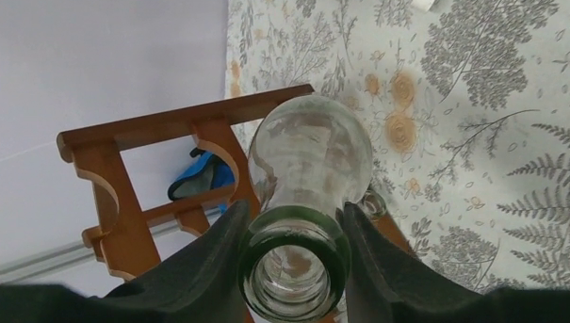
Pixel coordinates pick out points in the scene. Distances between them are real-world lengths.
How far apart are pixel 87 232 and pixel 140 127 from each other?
212mm

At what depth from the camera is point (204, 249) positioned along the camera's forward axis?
0.096 m

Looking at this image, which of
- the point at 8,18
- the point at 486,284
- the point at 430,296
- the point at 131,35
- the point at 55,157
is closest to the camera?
the point at 430,296

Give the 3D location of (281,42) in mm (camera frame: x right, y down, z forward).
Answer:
(-4, -151, 514)

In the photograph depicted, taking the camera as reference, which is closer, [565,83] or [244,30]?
[565,83]

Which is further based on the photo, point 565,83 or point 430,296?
point 565,83

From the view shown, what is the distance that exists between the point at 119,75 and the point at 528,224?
0.542 m

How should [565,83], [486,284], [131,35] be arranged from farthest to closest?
[131,35] → [486,284] → [565,83]

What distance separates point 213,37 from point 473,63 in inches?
17.29

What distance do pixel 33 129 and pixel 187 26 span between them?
0.846 ft

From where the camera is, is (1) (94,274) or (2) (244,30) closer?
(2) (244,30)

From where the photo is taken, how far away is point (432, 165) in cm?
35.5

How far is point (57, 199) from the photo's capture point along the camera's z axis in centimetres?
65.6

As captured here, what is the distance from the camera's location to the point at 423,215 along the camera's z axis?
379 millimetres

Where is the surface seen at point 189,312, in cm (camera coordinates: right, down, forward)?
(-1.5, 2.3, 6.3)

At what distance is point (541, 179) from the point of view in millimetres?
274

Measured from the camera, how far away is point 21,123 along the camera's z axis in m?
0.559

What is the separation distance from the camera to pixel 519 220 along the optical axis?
0.971 feet

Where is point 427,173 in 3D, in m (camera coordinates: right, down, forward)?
(0.130, 0.011, 0.363)

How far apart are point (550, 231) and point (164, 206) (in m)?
0.461

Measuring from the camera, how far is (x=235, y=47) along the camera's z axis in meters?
0.626

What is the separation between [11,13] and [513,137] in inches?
21.37

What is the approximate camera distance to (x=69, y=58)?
54.1 cm
